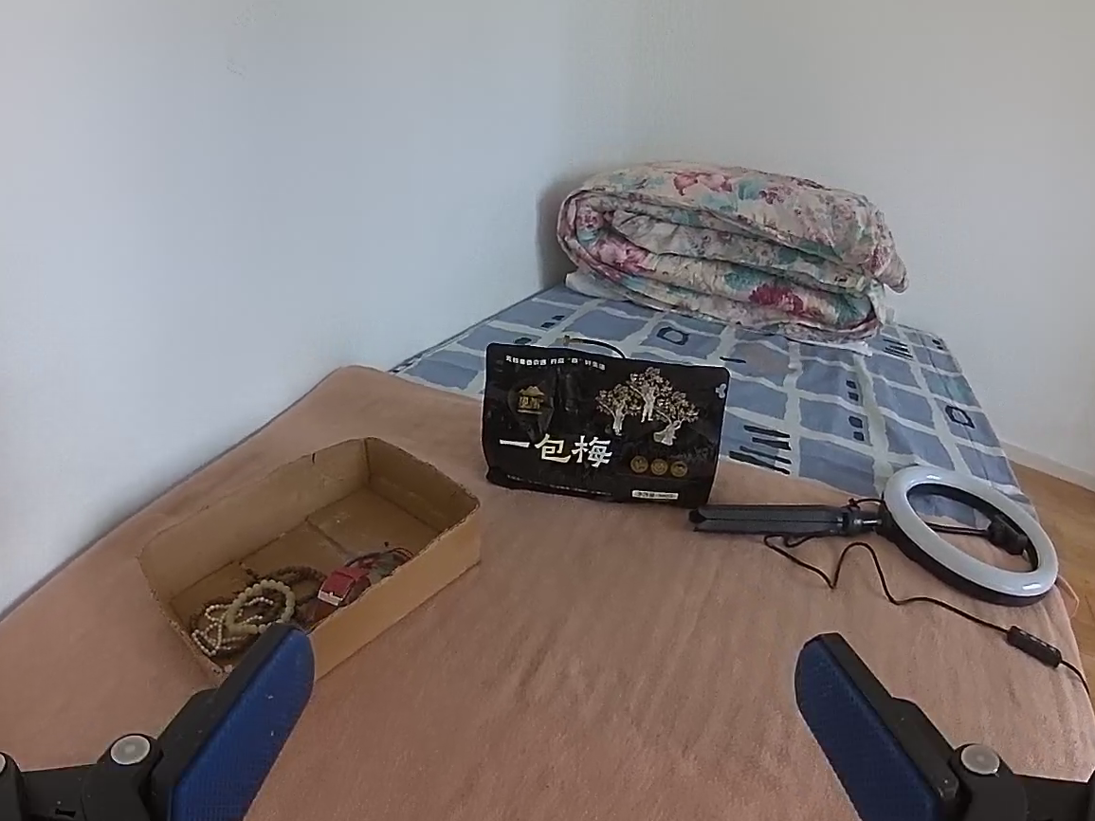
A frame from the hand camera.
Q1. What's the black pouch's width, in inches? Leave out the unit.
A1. 5.8

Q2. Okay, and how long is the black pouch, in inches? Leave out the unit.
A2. 9.3

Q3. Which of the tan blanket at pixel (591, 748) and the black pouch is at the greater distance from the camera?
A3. black pouch

